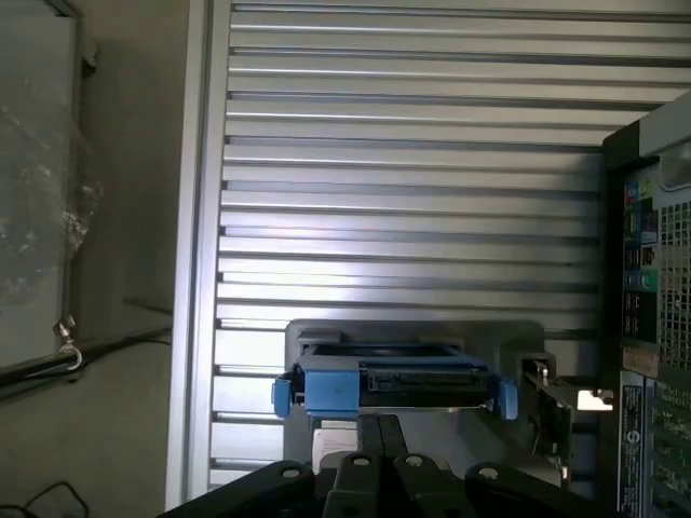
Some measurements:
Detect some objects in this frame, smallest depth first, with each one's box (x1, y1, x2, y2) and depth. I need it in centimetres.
metal bracket: [524, 362, 613, 412], 24.9 cm
clear plastic bag: [0, 74, 101, 305], 106.6 cm

